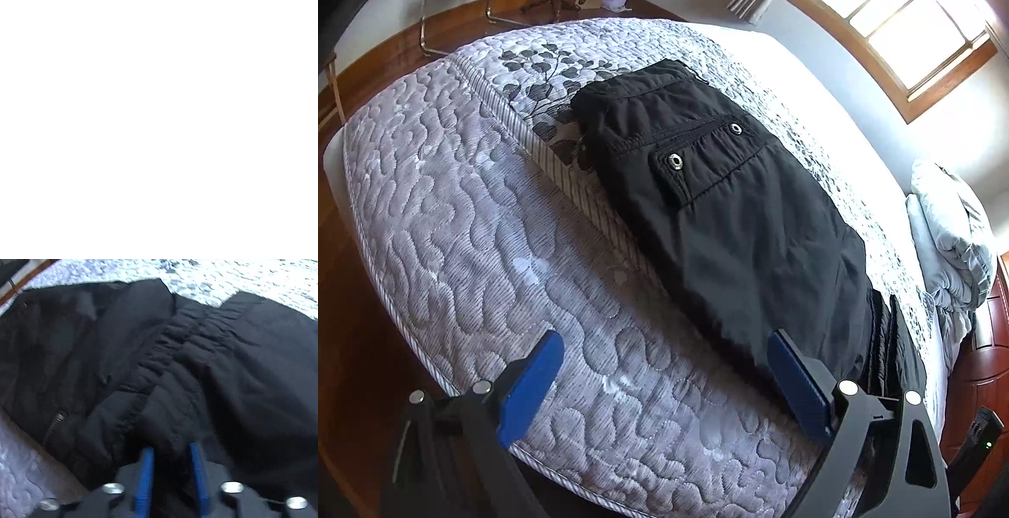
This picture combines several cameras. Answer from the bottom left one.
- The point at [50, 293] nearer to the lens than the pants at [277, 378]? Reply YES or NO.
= NO
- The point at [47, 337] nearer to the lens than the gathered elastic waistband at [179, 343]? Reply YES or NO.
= NO
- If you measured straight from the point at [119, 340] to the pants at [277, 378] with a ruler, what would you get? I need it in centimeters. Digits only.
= 14.1
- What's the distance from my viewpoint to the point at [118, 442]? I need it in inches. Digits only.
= 5.4
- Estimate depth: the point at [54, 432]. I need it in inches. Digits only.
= 6.6
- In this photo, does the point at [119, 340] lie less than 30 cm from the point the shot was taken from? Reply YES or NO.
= YES
